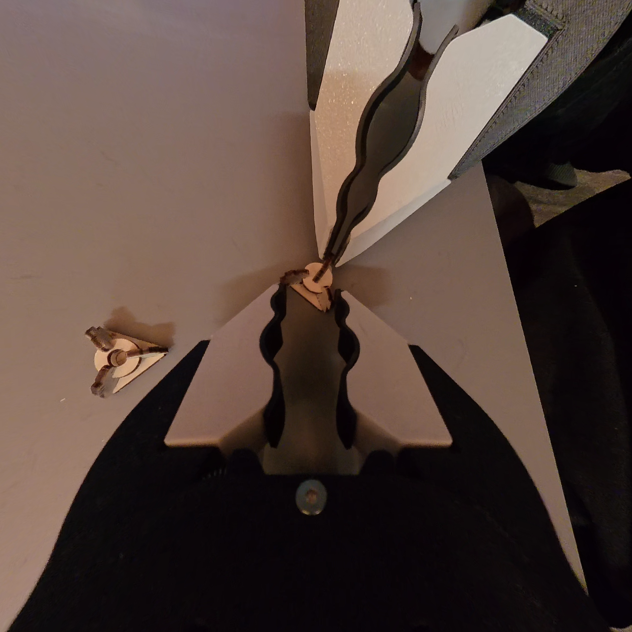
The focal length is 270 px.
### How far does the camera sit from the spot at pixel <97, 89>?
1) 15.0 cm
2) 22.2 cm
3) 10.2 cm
1

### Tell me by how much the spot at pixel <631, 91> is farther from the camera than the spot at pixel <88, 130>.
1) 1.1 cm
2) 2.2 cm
2

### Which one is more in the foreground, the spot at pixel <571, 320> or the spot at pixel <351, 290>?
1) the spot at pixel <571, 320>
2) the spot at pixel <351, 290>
2

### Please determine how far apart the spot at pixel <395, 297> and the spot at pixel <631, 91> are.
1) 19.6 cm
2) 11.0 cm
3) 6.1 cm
1

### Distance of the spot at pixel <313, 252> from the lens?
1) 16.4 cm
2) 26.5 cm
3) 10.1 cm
1

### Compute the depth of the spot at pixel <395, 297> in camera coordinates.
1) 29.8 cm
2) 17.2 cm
2

